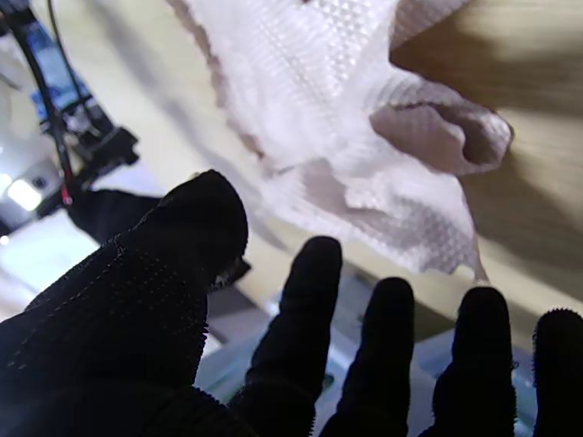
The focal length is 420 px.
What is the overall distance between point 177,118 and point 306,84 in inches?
11.98

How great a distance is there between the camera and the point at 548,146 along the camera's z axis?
0.125m

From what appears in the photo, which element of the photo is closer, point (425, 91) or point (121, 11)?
point (425, 91)

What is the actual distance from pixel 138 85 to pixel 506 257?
18.99 inches

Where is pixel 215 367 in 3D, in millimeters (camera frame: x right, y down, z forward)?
(-53, 106, 309)

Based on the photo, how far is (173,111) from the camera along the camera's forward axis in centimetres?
48.2

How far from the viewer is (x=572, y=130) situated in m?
0.115

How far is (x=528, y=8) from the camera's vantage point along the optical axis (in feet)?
0.345

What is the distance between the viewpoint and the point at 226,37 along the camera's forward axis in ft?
0.849

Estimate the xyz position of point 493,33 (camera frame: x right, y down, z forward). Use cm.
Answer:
(6.0, -5.5, 11.8)

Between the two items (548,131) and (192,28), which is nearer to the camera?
(548,131)

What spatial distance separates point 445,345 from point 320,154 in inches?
5.21

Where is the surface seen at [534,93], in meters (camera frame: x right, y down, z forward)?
(0.074, -0.038, 0.118)

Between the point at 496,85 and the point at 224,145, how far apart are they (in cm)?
31.5

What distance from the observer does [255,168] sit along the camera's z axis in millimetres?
383

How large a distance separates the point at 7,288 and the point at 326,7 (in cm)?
312.6

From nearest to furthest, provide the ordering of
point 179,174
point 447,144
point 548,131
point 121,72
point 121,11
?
point 548,131, point 447,144, point 121,11, point 121,72, point 179,174

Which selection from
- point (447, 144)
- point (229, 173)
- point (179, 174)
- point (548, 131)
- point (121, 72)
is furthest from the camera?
point (179, 174)

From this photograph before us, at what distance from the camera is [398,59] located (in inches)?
6.18

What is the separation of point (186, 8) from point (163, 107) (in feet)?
0.787

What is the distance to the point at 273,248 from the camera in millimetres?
544

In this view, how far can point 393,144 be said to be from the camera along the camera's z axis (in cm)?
15.7
